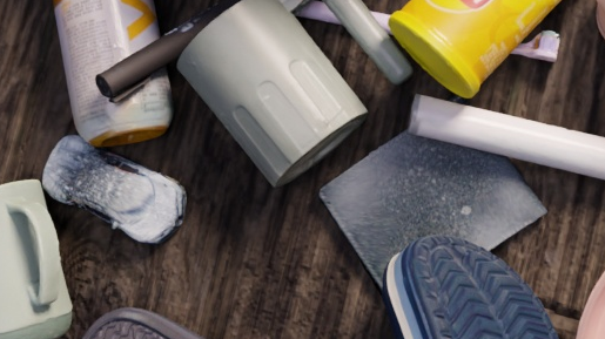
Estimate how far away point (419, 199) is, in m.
0.697
